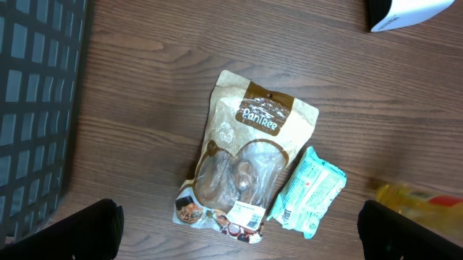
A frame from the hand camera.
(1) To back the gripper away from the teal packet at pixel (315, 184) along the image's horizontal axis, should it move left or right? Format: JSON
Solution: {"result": "left"}
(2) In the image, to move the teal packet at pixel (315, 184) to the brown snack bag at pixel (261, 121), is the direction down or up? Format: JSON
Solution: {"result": "up"}
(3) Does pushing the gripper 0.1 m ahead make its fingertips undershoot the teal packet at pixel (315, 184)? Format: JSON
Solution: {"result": true}
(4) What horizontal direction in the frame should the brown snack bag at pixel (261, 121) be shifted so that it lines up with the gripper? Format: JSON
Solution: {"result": "left"}
